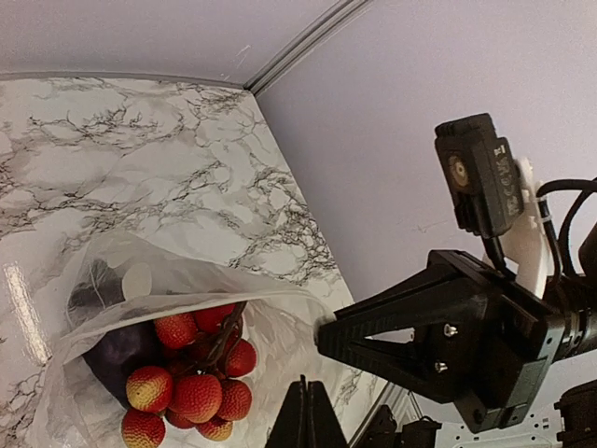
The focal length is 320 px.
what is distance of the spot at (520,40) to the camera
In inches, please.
14.9 inches
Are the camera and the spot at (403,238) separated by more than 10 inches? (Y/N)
Y
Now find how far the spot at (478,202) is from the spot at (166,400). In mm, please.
233 millimetres
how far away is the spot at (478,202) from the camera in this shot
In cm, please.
12.0 centimetres
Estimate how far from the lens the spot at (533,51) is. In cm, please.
37.2 centimetres
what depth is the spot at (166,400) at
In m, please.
0.192 metres
